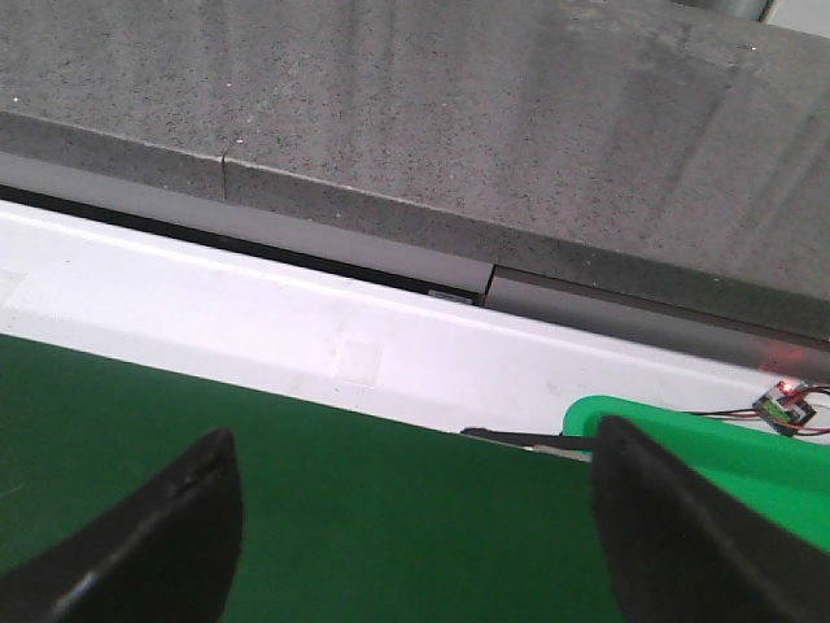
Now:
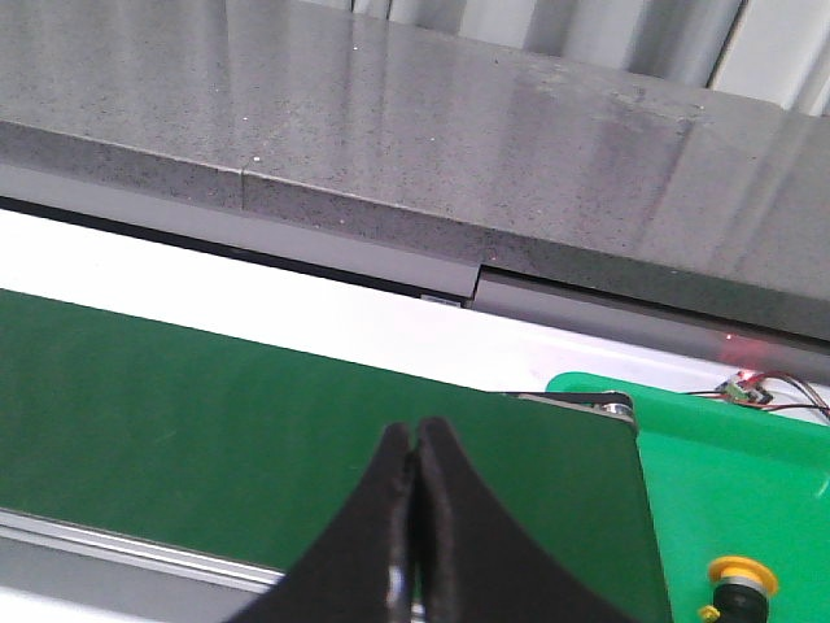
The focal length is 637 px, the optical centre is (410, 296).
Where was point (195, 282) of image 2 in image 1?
[176, 281]
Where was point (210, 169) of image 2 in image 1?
[186, 156]
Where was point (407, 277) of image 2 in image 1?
[413, 271]
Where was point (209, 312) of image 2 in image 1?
[191, 319]
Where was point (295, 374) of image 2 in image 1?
[277, 429]
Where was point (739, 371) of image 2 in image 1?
[781, 381]
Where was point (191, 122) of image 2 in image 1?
[166, 92]
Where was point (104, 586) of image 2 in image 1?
out of view
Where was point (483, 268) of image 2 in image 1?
[497, 267]
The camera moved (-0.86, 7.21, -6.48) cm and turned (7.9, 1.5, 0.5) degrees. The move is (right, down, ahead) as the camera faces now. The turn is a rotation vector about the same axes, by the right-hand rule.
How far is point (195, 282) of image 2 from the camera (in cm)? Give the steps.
In image 1: (176, 281)
Lens distortion: small
Corrected for the turn = (176, 281) rotated by (-7.9, -1.5, -0.5) degrees = (156, 372)
Parallax in y = 372 - 282 = 90 px
Pixels from centre = 372 - 296 = 76 px
Depth = (focal length * move down - pixels from centre * move ahead) / parallax = (637 * 7.21 - 76 * (-6.48)) / 90 = (4592.77 - (-492.48)) / 90 = 5085.25 / 90 = 56.5 cm
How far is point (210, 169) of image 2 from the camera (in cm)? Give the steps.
In image 1: (186, 156)
Lens distortion: small
Corrected for the turn = (186, 156) rotated by (-7.9, -1.5, -0.5) degrees = (171, 247)
Parallax in y = 247 - 169 = 78 px
Pixels from centre = 247 - 296 = -49 px
Depth = (focal length * move down - pixels from centre * move ahead) / parallax = (637 * 7.21 - (-49) * (-6.48)) / 78 = (4592.77 - 317.52) / 78 = 4275.25 / 78 = 54.8 cm
